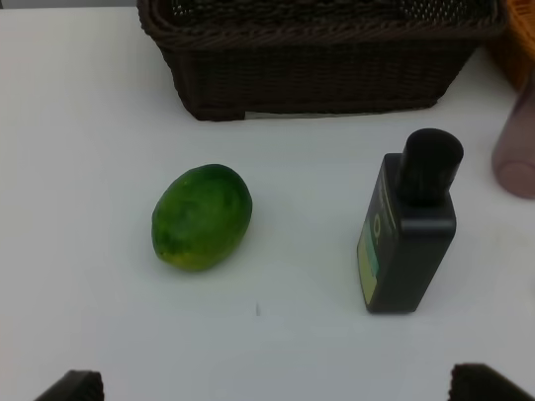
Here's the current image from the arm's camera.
Do you think the green fruit or the cup is closer to the camera?
Answer:
the green fruit
I'm curious how wide the green fruit is. In millimetres, please.
Answer:
63 millimeters
